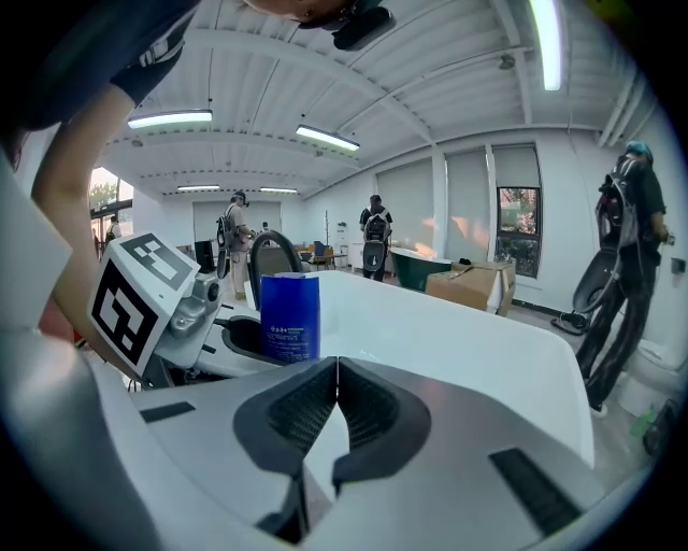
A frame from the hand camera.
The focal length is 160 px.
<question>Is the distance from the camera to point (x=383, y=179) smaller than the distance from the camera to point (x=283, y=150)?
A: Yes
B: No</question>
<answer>B: No</answer>
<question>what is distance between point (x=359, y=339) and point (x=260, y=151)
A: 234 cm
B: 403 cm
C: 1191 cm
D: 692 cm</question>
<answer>B: 403 cm</answer>
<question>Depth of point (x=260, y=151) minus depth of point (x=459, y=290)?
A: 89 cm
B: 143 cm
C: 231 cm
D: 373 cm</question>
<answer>B: 143 cm</answer>
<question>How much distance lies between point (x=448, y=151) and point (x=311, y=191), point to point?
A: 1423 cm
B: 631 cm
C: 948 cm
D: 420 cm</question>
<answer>D: 420 cm</answer>
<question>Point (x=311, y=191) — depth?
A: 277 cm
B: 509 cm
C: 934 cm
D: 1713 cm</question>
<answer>B: 509 cm</answer>
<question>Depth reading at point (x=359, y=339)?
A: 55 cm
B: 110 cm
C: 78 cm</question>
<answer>B: 110 cm</answer>
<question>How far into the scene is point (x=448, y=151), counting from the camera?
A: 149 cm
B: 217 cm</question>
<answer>B: 217 cm</answer>
